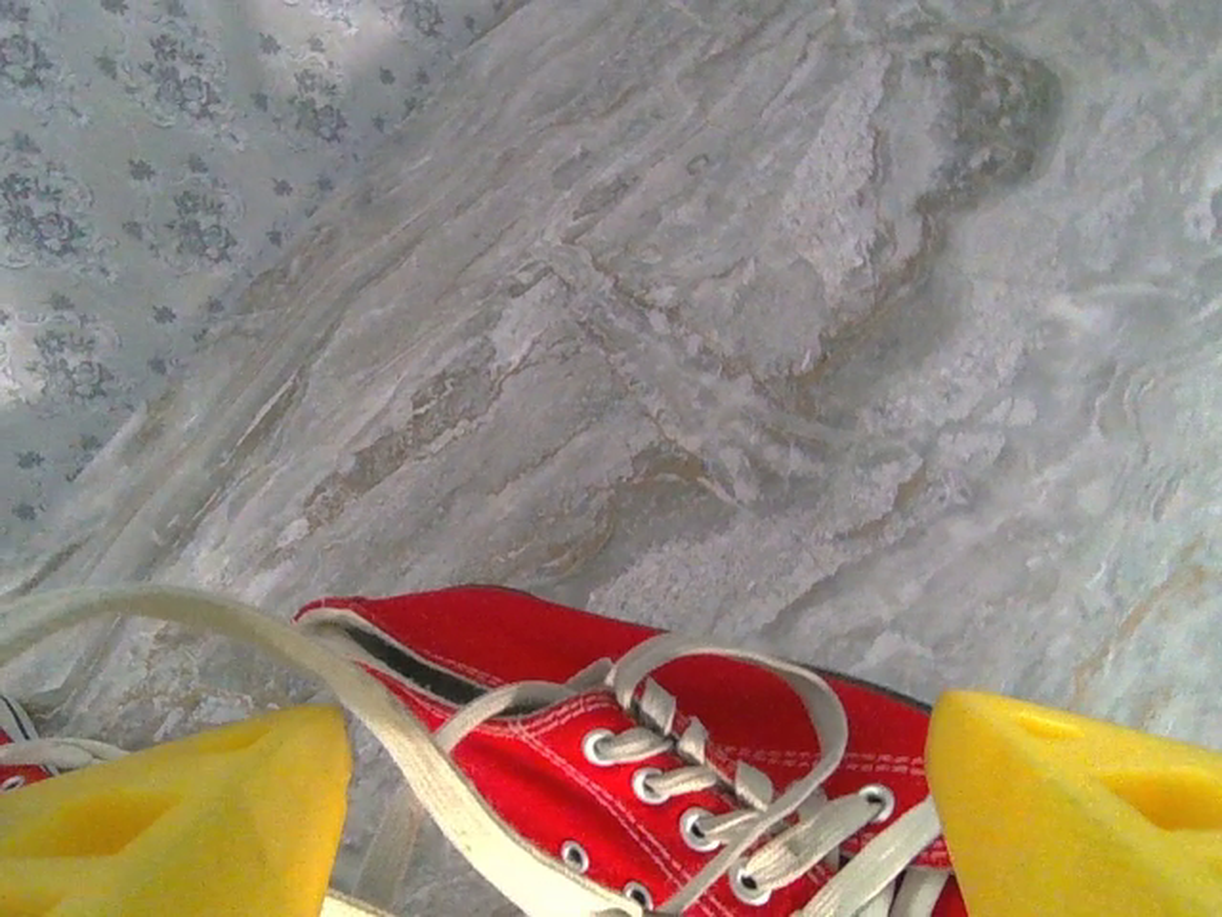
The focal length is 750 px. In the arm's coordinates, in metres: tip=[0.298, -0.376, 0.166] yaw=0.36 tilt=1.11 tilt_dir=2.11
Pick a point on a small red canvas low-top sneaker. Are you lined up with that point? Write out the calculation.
Small red canvas low-top sneaker: at (508, 640)
Spot straight below the gripper: (782, 859)
Error right in the image ≈ -0.077 m
Error up in the image ≈ 0.063 m
Image right, in the arm's axes = (cos(yaw), sin(yaw)) = (cos(0.36), sin(0.36)) = (0.936, 0.352)
Image up, in the arm's axes = (-sin(yaw), cos(yaw)) = (-0.352, 0.936)
Move = error right × image right + error up × image up = -0.077 × (0.936, 0.352) + 0.063 × (-0.352, 0.936) = (-0.094, 0.032) m
Goal = tip + move = (0.298, -0.376) + (-0.094, 0.032) = (0.204, -0.344) m
Length of the move = √((-0.094)² + 0.032²) = 0.099 m
Lined up (within 0.02 m)? 0.099 ≥ 0.02, so no
